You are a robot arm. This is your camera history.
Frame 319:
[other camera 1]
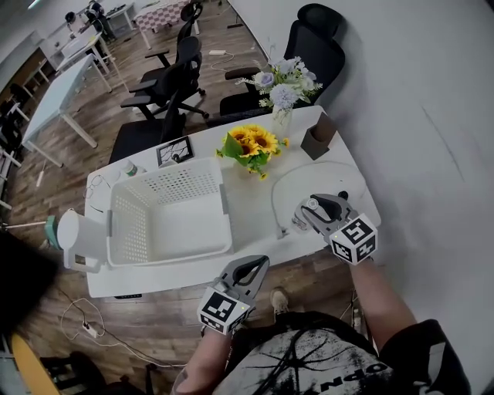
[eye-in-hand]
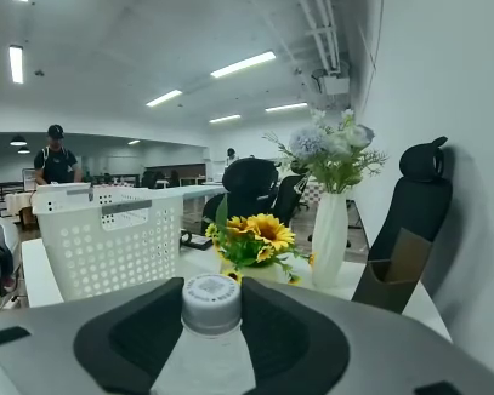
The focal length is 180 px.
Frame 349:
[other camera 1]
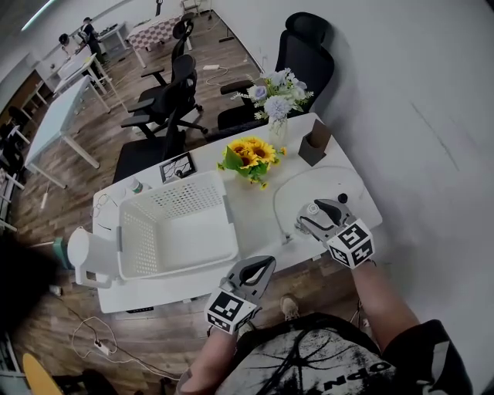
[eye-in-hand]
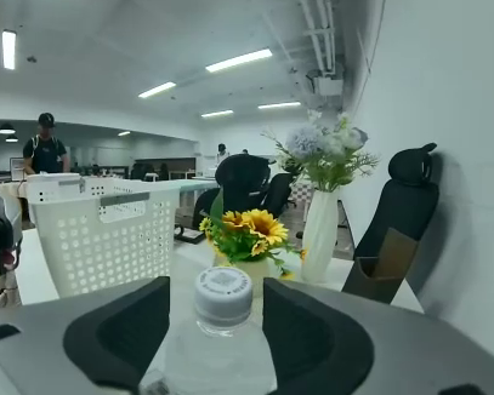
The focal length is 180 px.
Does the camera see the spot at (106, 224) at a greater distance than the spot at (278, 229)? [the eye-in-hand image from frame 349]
no
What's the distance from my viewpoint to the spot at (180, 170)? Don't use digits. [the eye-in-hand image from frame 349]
six hundred fourteen centimetres
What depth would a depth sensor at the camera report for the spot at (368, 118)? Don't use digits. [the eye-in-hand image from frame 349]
two hundred fourteen centimetres
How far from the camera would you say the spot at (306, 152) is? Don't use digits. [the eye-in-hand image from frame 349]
thirty-one centimetres
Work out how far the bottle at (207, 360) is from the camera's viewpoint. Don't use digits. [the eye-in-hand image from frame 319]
twenty-one centimetres
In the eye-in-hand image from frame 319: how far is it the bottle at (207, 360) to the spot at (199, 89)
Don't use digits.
five hundred ninety-one centimetres
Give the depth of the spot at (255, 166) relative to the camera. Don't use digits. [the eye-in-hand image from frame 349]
eighty centimetres
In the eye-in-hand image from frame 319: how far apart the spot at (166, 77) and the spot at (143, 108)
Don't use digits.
one hundred fifty-one centimetres
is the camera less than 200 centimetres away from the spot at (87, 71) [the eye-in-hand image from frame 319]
no
